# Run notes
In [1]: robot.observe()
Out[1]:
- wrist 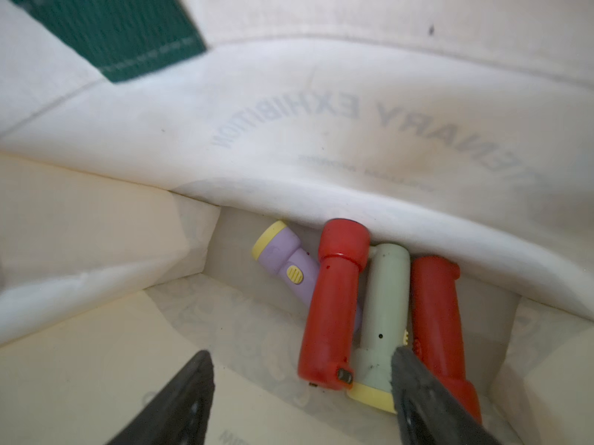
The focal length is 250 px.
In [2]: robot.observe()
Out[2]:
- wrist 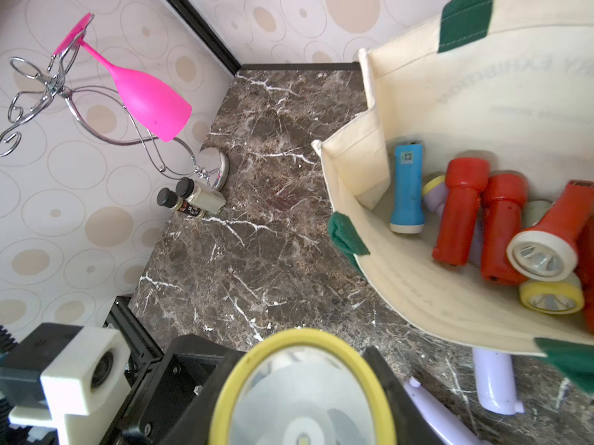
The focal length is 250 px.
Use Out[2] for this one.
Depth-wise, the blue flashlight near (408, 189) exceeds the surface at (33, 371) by 0.222 m.
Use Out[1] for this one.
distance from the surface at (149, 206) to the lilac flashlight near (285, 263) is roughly 0.118 m
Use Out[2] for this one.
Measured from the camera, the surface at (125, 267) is 0.718 m away.
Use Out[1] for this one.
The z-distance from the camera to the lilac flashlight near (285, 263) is 0.234 m.
